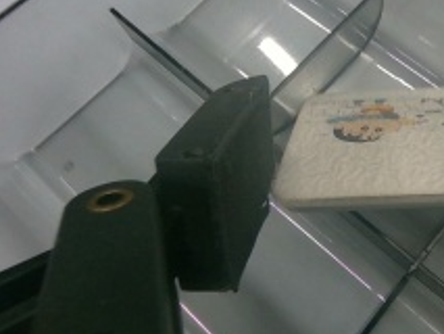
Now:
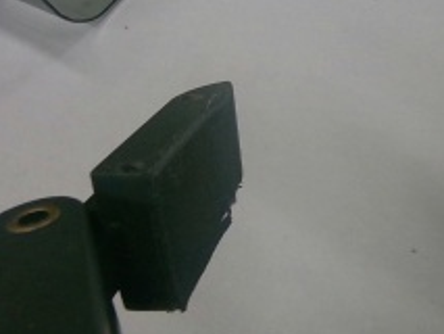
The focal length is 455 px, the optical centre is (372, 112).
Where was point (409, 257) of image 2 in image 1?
out of view
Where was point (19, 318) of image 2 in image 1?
on the gripper
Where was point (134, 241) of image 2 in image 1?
on the gripper
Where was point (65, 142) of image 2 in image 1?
out of view
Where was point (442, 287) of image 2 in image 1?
out of view
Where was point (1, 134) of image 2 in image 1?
out of view
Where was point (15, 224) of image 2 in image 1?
on the gripper
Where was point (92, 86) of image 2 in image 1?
out of view
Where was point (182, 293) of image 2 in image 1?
on the gripper
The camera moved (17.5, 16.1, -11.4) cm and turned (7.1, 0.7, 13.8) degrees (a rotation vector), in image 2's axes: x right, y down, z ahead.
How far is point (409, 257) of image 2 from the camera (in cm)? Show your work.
Same point in image 1: out of view, so can't triangulate
Depth ≈ 13.8 cm
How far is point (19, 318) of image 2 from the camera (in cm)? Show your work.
Same point in image 1: it moves with the camera, so can't triangulate
Depth ≈ 4.9 cm
